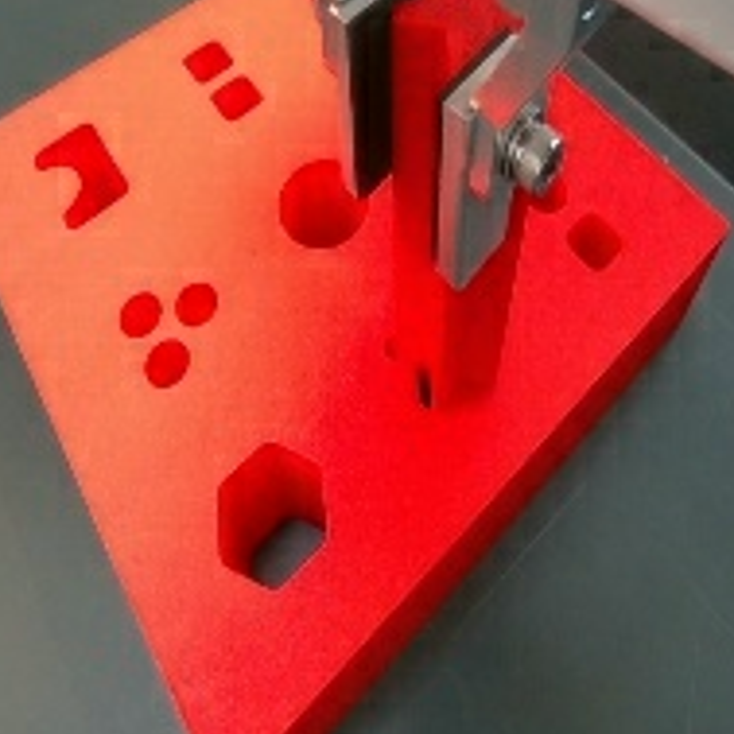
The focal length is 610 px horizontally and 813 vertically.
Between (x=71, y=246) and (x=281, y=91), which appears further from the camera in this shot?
(x=281, y=91)

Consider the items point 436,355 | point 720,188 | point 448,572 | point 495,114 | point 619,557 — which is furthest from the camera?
point 720,188

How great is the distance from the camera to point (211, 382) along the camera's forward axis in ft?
0.682

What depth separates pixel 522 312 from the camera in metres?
0.214

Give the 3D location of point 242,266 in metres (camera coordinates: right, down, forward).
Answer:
(-0.046, -0.028, 0.227)

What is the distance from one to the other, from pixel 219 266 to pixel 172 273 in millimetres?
17

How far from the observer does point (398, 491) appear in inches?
7.48

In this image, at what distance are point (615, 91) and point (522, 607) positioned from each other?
8.84 inches

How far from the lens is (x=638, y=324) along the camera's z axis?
0.692ft

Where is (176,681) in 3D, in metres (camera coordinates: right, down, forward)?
(-0.052, 0.065, 0.171)

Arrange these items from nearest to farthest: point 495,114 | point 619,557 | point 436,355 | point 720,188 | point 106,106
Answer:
point 495,114 < point 436,355 < point 619,557 < point 106,106 < point 720,188

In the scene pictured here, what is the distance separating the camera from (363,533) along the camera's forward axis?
7.28 inches

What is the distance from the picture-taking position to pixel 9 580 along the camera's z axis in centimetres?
23.7

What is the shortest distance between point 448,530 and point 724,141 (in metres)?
0.226

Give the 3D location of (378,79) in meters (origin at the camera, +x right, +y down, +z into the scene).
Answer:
(0.003, -0.049, 0.136)

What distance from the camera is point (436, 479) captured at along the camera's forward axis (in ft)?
0.627

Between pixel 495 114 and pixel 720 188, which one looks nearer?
pixel 495 114

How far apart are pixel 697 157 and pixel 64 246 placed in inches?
11.89

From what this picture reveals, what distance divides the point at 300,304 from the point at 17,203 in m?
0.123

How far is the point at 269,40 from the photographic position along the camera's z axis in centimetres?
27.9

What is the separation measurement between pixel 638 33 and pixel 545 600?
23.0 centimetres

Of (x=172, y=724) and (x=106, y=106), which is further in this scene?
(x=106, y=106)

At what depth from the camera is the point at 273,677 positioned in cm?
17.0
